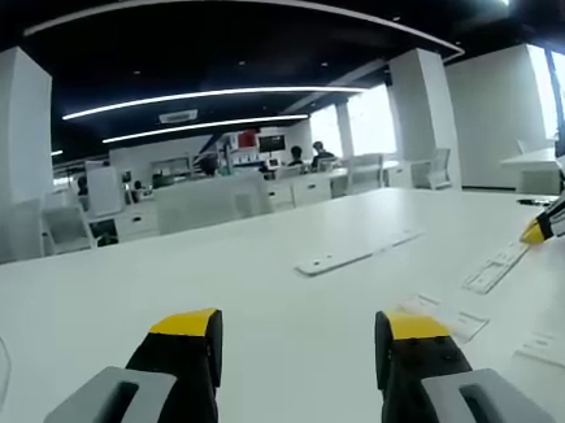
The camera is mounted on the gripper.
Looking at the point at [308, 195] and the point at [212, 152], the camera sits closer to the point at [308, 195].
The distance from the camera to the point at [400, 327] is 0.08 m.
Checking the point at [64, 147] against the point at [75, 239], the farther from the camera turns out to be the point at [64, 147].
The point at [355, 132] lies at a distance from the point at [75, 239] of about 5.32 m.
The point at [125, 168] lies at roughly 5.04 m from the camera.
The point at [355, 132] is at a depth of 5.53 m.
